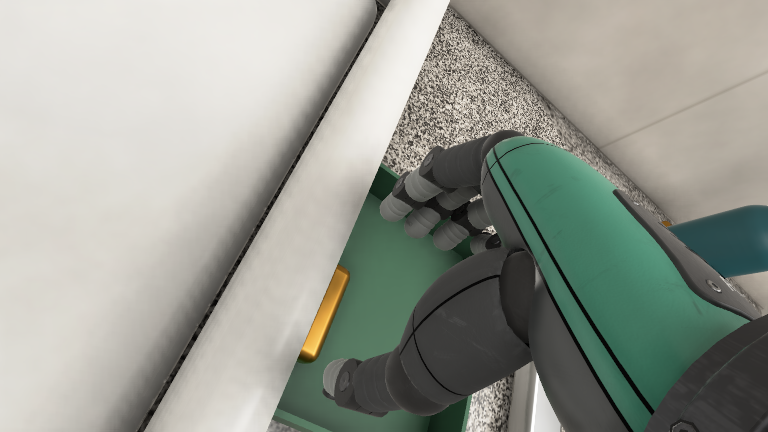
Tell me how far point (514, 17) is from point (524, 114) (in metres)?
0.101

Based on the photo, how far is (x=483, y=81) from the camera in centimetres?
43.9

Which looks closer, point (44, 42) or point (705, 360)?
point (705, 360)

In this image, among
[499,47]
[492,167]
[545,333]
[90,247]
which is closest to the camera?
[545,333]

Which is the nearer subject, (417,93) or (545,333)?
(545,333)

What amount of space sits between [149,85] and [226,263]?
103 millimetres

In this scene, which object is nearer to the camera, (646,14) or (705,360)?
(705,360)

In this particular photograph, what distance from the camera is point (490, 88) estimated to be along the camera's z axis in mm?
443

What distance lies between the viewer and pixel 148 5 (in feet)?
0.773

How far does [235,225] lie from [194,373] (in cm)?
8.4

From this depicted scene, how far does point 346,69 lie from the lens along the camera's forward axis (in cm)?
32.8

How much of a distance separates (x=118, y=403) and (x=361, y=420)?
128 millimetres

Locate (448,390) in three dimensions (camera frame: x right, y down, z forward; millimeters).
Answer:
(17, 46, 109)

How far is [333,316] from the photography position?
239 mm

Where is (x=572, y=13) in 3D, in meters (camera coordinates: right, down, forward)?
(0.186, -0.200, 0.412)

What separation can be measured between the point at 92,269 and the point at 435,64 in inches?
12.95

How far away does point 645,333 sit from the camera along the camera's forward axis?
0.070 metres

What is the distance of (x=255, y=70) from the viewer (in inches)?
10.30

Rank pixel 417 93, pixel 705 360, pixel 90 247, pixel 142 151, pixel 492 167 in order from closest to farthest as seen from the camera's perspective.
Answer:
pixel 705 360 → pixel 492 167 → pixel 90 247 → pixel 142 151 → pixel 417 93

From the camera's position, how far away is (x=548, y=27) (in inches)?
16.94

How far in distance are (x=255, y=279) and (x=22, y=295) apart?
90 mm

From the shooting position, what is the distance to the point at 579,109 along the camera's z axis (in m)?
0.496

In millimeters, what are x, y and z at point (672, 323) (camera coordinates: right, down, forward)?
(48, 18, 70)
